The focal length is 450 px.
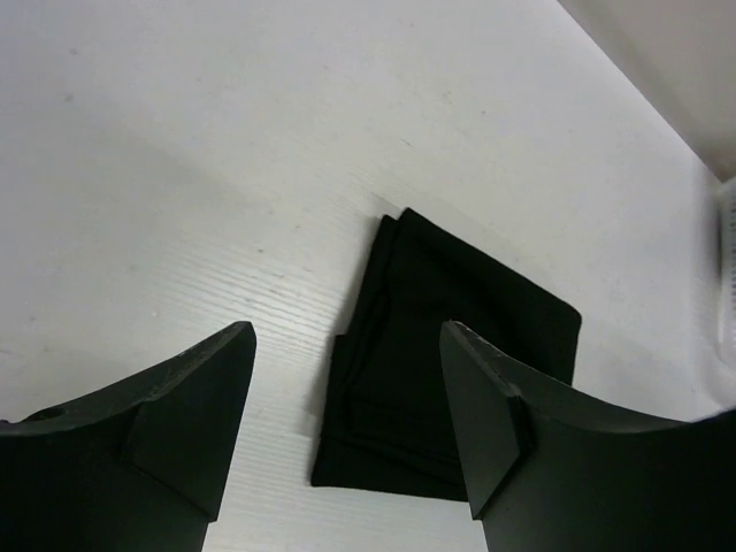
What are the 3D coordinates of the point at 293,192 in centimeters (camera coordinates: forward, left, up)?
(27.4, 4.0, 5.5)

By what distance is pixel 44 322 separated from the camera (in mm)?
198

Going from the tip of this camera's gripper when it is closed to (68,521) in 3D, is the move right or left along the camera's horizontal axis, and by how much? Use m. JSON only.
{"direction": "left", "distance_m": 0.035}

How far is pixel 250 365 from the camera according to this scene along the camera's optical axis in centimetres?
14.8

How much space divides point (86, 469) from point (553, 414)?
0.069 m

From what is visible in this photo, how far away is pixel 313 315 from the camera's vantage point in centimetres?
27.1

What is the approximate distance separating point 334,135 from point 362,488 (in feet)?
0.736

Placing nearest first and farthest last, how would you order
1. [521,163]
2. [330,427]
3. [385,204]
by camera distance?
1. [330,427]
2. [385,204]
3. [521,163]

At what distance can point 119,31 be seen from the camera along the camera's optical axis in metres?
0.231

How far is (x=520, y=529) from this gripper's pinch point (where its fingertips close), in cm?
8.3

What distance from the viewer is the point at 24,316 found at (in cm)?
19.5

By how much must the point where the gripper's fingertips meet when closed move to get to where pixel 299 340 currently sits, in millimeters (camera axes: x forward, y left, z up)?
(114, 30, -18)

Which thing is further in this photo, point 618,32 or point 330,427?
point 618,32

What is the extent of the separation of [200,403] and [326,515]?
0.627ft

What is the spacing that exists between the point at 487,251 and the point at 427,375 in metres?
0.118

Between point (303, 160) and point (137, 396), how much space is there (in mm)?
219

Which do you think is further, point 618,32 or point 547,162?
point 618,32

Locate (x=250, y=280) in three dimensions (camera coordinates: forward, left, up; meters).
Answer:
(0.252, 0.062, 0.001)

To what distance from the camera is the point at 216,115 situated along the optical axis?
254mm

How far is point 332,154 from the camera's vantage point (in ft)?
0.962

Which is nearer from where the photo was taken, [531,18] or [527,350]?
[527,350]

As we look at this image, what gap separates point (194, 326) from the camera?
23.3 centimetres

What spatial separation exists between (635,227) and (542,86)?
197 mm

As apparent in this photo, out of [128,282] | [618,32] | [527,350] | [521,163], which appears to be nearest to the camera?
[128,282]

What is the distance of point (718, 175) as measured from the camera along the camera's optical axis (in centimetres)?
65.8

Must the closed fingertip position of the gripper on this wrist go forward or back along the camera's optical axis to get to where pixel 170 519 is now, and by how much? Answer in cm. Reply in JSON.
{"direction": "back", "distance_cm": 6.3}

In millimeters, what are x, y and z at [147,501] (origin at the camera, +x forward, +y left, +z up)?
(77, 37, -38)
